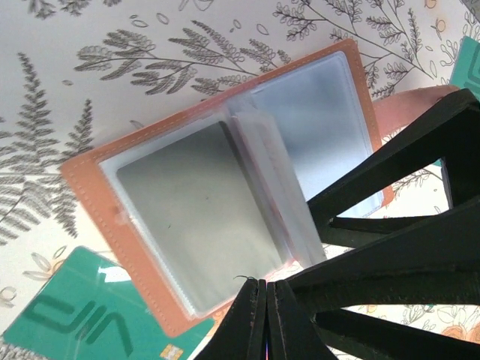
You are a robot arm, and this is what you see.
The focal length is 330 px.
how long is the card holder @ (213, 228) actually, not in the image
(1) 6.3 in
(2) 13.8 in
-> 1
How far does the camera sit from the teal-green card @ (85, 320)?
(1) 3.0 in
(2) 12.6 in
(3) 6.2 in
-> 3
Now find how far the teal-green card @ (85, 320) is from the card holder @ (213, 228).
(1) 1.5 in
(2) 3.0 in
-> 2
